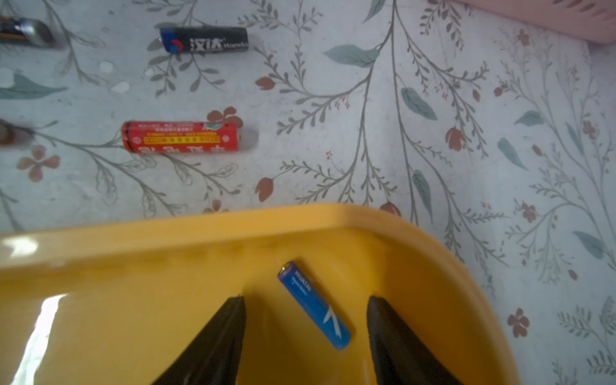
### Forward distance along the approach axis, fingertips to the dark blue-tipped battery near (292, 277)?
1.0 centimetres

